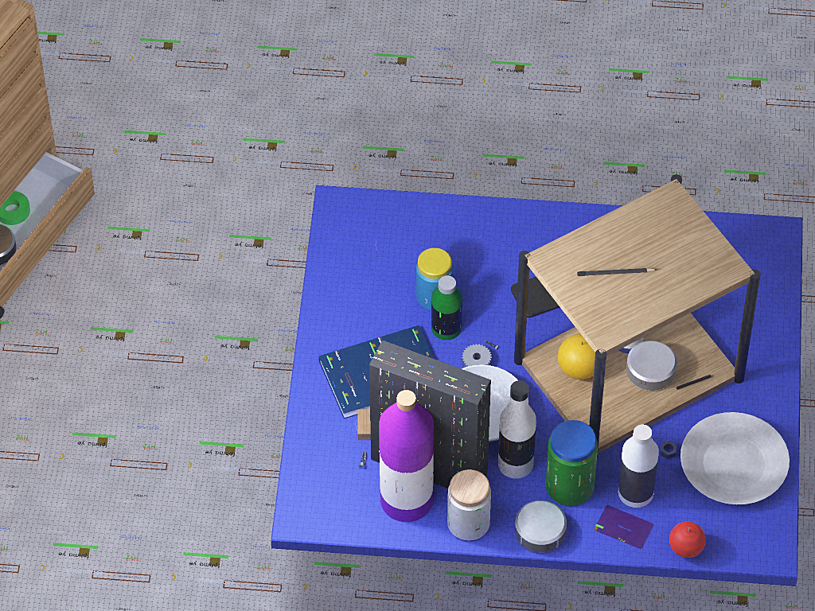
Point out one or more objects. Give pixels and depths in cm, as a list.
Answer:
- can (540,526): 511.4 cm
- block (364,424): 524.6 cm

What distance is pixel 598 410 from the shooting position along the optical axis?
5.10m

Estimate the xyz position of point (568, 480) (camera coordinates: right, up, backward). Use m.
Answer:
(0.265, -0.289, -5.107)

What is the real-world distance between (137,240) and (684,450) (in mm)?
1489

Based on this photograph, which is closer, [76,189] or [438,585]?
[438,585]

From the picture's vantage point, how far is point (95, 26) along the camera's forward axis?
6563 millimetres

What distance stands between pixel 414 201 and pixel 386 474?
2.177 ft

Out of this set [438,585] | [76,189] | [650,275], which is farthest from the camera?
[76,189]

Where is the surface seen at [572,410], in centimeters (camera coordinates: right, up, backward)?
(28.0, -17.7, -526.6)

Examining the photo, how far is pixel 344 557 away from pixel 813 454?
924 millimetres

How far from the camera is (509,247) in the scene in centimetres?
548.1

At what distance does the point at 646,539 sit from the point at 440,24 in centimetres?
176.1

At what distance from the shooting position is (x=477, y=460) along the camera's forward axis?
200.38 inches

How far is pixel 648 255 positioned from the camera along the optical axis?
5.09 m

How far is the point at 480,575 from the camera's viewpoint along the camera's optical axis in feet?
19.03

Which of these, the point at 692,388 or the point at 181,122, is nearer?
the point at 692,388

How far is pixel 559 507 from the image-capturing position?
5139 mm

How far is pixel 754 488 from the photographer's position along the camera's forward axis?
5.19 metres
